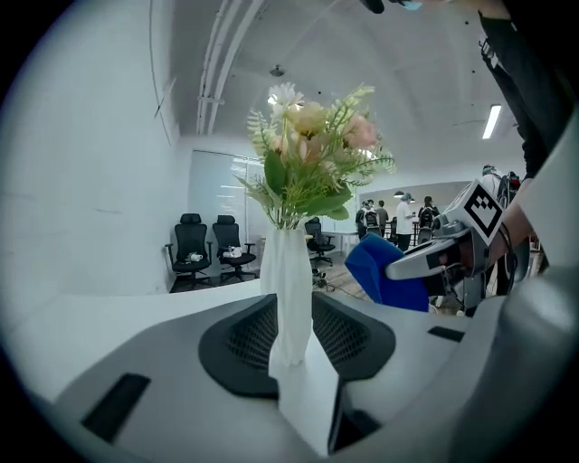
The range from the camera to point (189,164) is one hundred ninety centimetres.
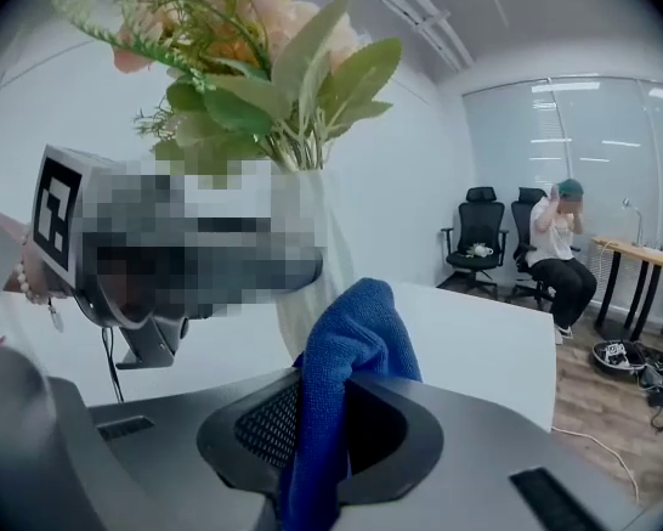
The range from the camera to point (458,224) is one hundred ninety-four centimetres.
